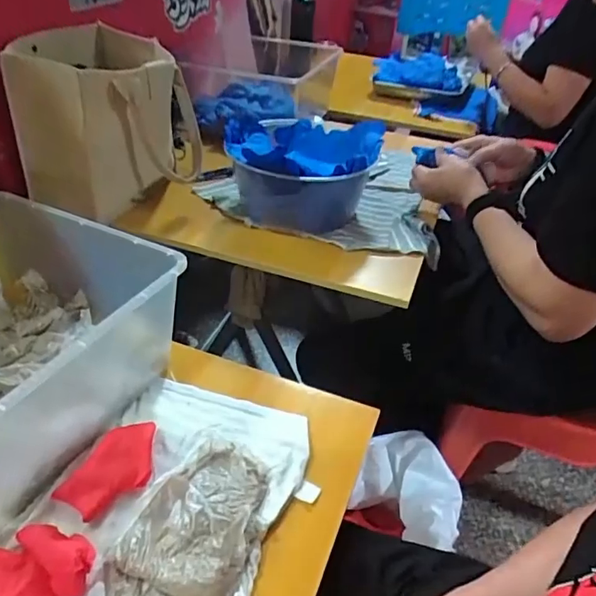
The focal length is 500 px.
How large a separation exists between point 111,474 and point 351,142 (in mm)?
609

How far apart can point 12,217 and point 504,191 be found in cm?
71.5

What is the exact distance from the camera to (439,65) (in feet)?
4.78

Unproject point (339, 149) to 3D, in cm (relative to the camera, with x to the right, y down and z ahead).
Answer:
(6.6, -23.6, 81.3)

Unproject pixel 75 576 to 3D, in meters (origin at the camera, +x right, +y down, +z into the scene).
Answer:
(-0.170, 0.212, 0.374)

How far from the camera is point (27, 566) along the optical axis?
0.38 meters

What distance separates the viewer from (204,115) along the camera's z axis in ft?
3.45

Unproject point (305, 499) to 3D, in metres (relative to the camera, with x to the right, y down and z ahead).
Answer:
(0.007, 0.189, 0.464)

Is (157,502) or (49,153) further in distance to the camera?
(49,153)

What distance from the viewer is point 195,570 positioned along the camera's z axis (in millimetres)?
390

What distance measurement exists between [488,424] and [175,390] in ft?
1.76

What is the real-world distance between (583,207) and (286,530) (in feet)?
1.68

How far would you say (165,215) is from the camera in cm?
77.6

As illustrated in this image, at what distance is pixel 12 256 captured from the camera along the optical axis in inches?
25.67

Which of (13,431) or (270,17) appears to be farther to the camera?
(270,17)

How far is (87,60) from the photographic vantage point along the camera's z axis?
2.613ft

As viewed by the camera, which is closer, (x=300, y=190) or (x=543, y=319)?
(x=543, y=319)

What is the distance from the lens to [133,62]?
30.90 inches

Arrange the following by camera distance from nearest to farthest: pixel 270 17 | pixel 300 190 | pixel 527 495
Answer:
pixel 300 190, pixel 527 495, pixel 270 17

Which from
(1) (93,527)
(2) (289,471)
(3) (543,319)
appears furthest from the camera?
(3) (543,319)

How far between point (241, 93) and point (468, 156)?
48.0 cm

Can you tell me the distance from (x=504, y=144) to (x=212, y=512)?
28.33 inches

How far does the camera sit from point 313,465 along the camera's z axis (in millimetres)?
493
